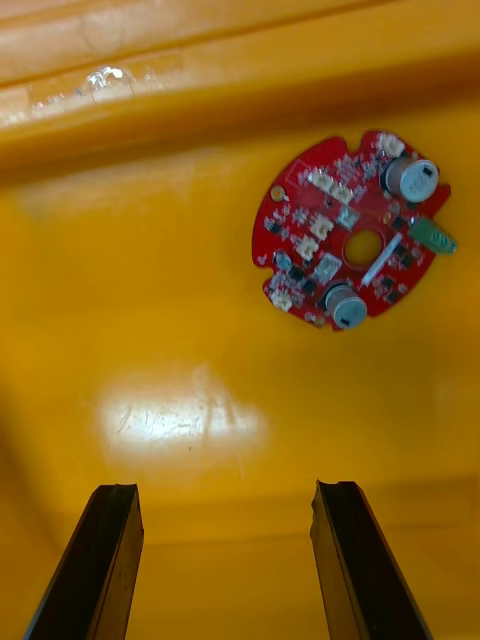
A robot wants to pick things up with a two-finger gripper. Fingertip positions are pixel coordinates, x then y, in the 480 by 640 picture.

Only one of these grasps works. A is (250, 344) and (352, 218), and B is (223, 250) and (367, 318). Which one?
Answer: B

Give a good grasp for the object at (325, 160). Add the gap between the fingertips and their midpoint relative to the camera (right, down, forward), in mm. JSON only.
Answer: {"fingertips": [[288, 324], [449, 219]], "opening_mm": 90, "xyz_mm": [66, -17, 192]}

